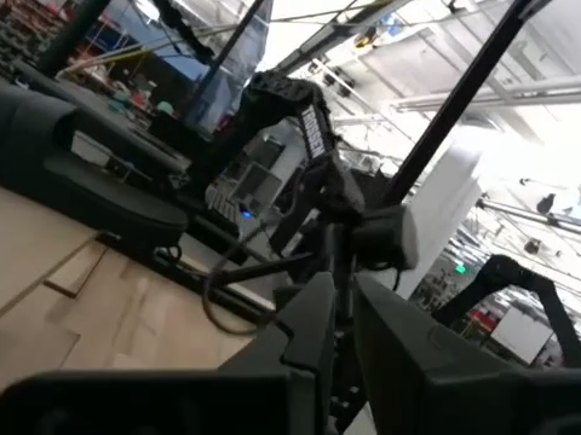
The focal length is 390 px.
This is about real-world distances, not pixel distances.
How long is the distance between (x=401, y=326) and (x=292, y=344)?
0.021 meters

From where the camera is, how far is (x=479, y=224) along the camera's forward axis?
4659 mm

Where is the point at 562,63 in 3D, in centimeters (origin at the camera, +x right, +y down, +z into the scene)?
(206.1, -117.2, 286.4)

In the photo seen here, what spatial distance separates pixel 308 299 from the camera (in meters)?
0.086

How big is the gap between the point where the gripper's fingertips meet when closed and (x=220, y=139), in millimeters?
604

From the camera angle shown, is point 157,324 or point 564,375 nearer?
point 564,375

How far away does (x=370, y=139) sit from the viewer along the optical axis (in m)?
4.757

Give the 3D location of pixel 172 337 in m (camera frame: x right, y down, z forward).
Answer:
(-0.159, 0.163, 0.534)

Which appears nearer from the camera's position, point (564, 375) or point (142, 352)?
point (564, 375)

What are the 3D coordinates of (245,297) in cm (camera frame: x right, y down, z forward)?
(-8.9, 15.8, 77.5)

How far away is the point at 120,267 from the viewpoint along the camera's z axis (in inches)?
24.51

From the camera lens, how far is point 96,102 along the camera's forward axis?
1.038 metres

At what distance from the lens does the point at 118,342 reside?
460 mm

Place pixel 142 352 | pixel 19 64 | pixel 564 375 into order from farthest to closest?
pixel 19 64 > pixel 142 352 > pixel 564 375

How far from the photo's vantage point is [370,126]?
4.756 metres

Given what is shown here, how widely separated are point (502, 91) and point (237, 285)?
3.489 metres

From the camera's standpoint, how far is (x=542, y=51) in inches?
114.02

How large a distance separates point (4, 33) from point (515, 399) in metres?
4.407

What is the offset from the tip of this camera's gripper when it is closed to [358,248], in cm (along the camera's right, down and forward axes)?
(6.6, 1.6, 35.2)

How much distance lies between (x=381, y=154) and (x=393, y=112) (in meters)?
0.504

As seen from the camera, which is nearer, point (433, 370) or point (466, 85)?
point (433, 370)

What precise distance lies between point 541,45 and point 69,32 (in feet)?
10.493

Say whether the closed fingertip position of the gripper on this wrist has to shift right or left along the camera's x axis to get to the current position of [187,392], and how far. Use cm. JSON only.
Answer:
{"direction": "left", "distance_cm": 2.4}

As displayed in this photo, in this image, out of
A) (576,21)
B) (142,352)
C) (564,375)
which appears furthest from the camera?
(576,21)

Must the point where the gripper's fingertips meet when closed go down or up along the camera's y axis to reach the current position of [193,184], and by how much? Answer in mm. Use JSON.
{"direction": "up", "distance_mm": 78}

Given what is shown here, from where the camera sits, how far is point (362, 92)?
4749mm

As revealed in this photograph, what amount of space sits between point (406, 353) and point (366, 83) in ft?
16.579
